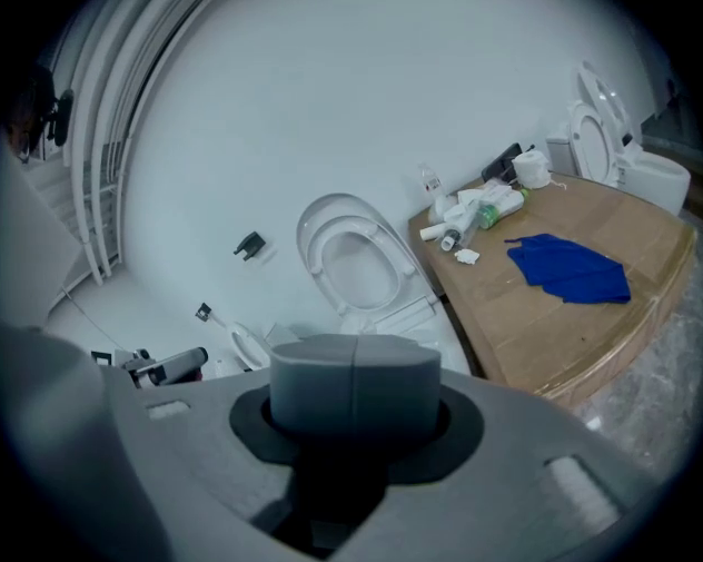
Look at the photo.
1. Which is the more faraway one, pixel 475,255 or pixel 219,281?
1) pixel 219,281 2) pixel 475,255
1
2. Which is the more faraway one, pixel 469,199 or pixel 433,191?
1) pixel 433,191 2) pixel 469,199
1
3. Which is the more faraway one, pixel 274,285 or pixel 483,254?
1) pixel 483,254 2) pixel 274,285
2
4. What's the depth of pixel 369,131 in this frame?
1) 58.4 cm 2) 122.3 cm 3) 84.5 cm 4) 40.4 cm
1
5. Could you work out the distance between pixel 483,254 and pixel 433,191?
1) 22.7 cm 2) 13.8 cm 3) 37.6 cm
3
